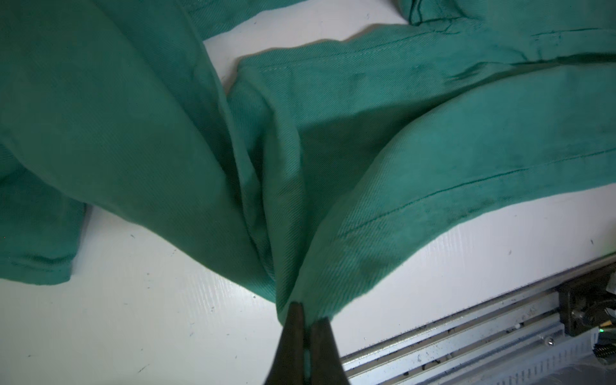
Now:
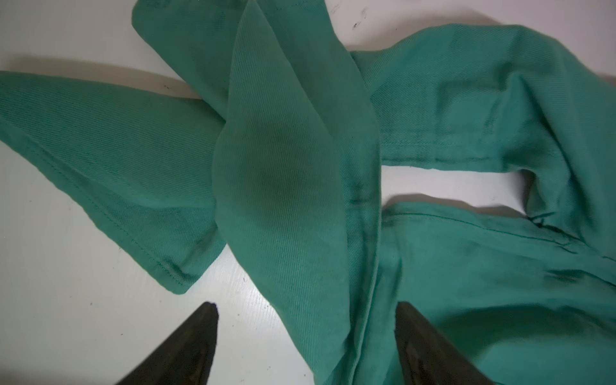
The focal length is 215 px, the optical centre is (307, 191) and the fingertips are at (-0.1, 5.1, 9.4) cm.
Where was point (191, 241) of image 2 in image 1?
[41, 224]
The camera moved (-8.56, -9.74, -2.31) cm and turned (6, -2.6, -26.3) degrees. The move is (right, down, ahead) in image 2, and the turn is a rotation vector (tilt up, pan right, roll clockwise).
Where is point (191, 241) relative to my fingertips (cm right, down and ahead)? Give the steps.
Match in image 1: (41, 224)
Lens distortion: small
Corrected for the turn = (41, 224) rotated by (-6, 2.6, 26.3) degrees = (73, 131)
Disparity in x = 73 - 191 = -118 px
Pixels from centre = 73 - 307 = -234 px
Depth = (focal length · move right - pixels from centre · move ahead) / disparity = (215 · (-8.56) - (-234) · (-2.31)) / (-118) = (-1840.4 - 540.54) / (-118) = -2380.94 / (-118) = 20.2 cm
Right of the camera ≈ -10.9 cm
Down from the camera ≈ 4.4 cm
Offset = (right, down, depth) - fingertips = (-10.9, 4.4, 20.2) - (-0.1, 5.1, 9.4) = (-10.8, -0.7, 10.8) cm
Between the fingers? no
